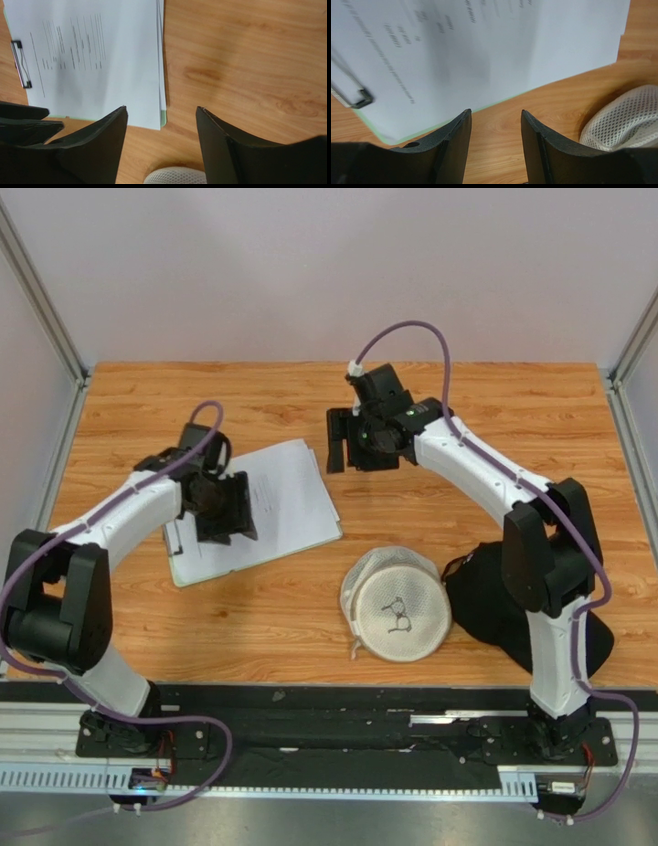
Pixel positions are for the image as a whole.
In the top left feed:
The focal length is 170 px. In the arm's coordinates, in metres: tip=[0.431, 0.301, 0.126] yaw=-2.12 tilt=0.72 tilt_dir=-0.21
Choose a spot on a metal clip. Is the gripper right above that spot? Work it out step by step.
Metal clip: pixel (21, 65)
Spot straight below the gripper: (181, 88)
Offset right in the picture ≈ -0.335 m
Offset up in the picture ≈ 0.033 m
Picture right, in the arm's axes = (cos(yaw), sin(yaw)) = (cos(-2.12), sin(-2.12)) = (-0.522, -0.853)
Picture up, in the arm's axes = (-sin(yaw), cos(yaw)) = (0.853, -0.522)
Move = offset right * picture right + offset up * picture up = -0.335 * (-0.522, -0.853) + 0.033 * (0.853, -0.522) = (0.203, 0.269) m
Target = tip + move = (0.431, 0.301) + (0.203, 0.269) = (0.634, 0.570) m
Distance to move = sqrt(0.203^2 + 0.269^2) = 0.337 m
Lined up (within 0.02 m)? 0.337 >= 0.02, so no
